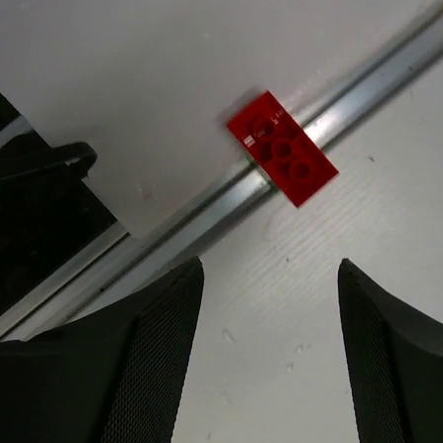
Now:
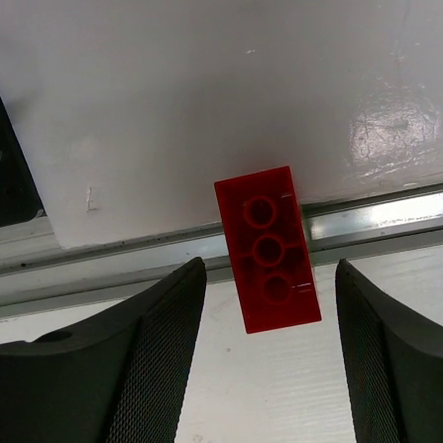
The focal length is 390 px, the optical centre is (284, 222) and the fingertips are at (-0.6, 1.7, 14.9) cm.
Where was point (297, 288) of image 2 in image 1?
[313, 163]
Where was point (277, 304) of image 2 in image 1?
[307, 179]
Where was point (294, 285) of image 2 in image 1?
[310, 162]
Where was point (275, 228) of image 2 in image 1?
[280, 133]
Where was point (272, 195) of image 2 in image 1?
[269, 113]
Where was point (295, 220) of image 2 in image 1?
[291, 121]
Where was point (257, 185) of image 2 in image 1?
[256, 110]
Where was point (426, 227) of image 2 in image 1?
[372, 105]
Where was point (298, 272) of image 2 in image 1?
[308, 151]
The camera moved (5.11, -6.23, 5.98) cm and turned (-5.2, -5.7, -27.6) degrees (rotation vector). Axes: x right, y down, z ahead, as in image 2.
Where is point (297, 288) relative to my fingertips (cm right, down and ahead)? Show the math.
Match in image 1: (313, 163)
Lens distortion: small
Without the rotation = (313, 163) rotated by (5.2, 5.7, 27.6) degrees = (385, 157)
Disparity in y = 157 - 288 = -131 px
Pixels from centre = 157 - 222 = -65 px
Depth = (focal length · move down - pixels from centre · move ahead) / disparity = (390 · (-6.23) - (-65) · 5.98) / (-131) = (-2429.7 - (-388.7)) / (-131) = -2041 / (-131) = 15.6 cm
Right of the camera = (x - centre x) · depth / focal length = (297 - 284) · 15.6 / 390 = 0.5 cm
Down from the camera = (y - centre y) · depth / focal length = (288 - 222) · 15.6 / 390 = 2.6 cm
From the fingertips = (right, down, depth) - fingertips = (0.5, 2.6, 15.6) - (-0.6, 1.7, 14.9) = (1.1, 0.9, 0.7) cm
If I closed now, would that point be between the fingertips? maybe
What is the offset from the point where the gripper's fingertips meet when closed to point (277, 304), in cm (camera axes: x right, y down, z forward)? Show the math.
Match in image 1: (307, 179)
Lens distortion: small
Without the rotation = (307, 179) rotated by (5.2, 5.7, 27.6) degrees = (372, 169)
Disparity in y = 169 - 304 = -135 px
Pixels from centre = 169 - 222 = -53 px
Depth = (focal length · move down - pixels from centre · move ahead) / disparity = (390 · (-6.23) - (-53) · 5.98) / (-135) = (-2429.7 - (-316.94)) / (-135) = -2112.76 / (-135) = 15.7 cm
Right of the camera = (x - centre x) · depth / focal length = (277 - 284) · 15.7 / 390 = -0.3 cm
Down from the camera = (y - centre y) · depth / focal length = (304 - 222) · 15.7 / 390 = 3.3 cm
From the fingertips = (right, down, depth) - fingertips = (-0.3, 3.3, 15.7) - (-0.6, 1.7, 14.9) = (0.3, 1.6, 0.8) cm
If I closed now, would that point be between the fingertips? maybe
